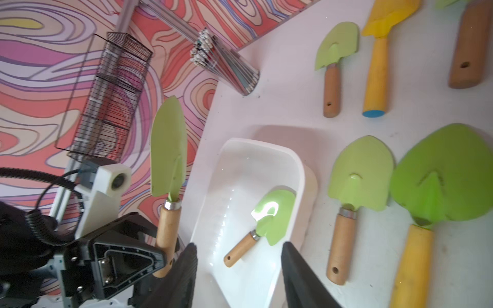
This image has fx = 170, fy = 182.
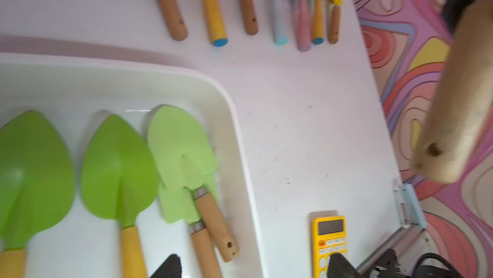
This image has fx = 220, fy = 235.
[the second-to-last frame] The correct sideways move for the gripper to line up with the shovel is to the right.
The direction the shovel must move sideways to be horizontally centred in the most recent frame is right.
